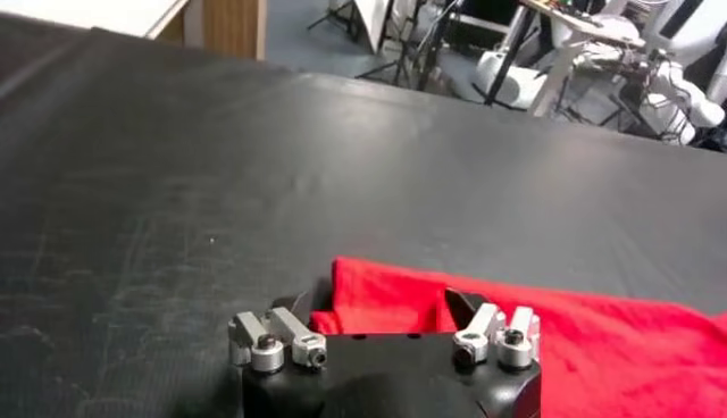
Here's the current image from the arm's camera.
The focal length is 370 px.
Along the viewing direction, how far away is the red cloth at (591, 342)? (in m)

0.238

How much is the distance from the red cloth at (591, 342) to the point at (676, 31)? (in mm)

1984

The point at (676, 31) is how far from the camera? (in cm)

158.2

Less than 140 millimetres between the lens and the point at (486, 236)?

no

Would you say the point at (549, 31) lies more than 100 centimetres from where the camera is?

yes

